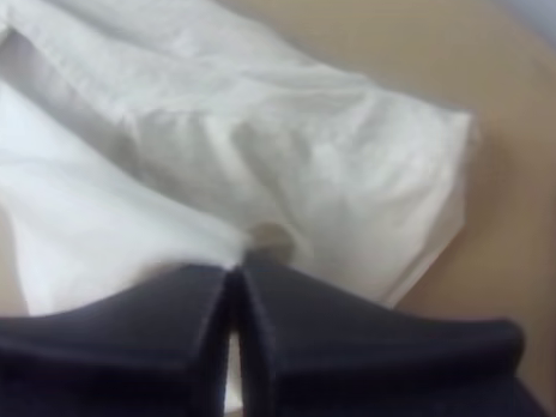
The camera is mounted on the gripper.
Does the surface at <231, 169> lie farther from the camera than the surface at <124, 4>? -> no
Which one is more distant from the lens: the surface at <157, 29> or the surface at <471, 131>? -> the surface at <157, 29>
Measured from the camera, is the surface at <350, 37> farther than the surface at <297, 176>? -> yes
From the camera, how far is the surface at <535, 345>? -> 0.248 m
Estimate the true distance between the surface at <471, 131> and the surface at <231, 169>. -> 0.155 m
